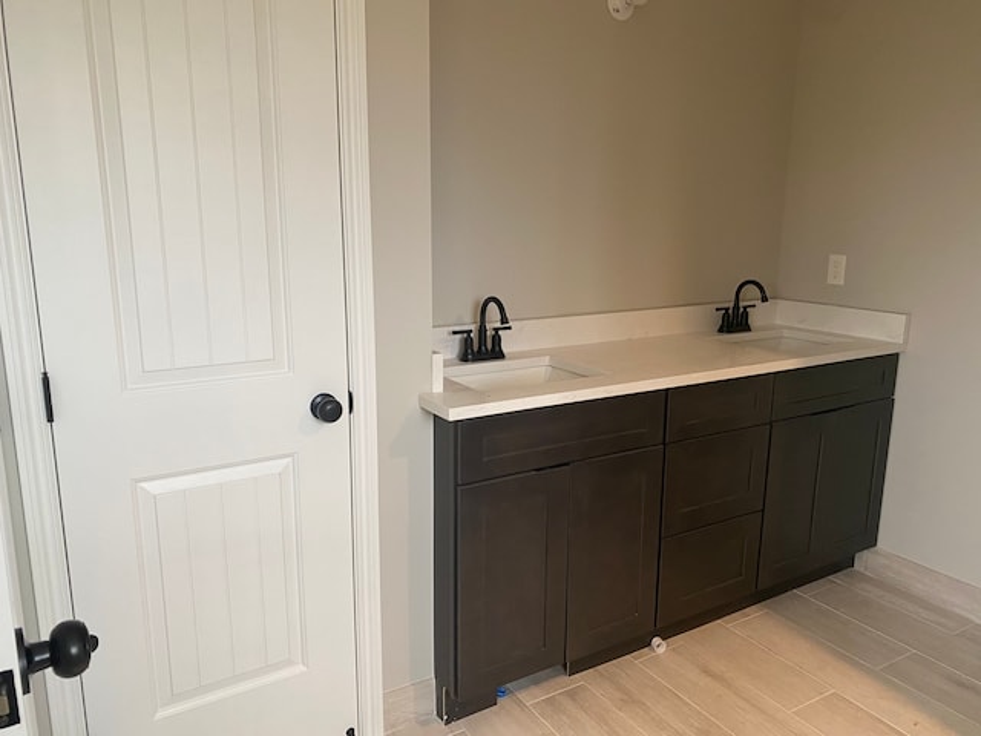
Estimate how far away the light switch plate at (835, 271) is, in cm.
300.2
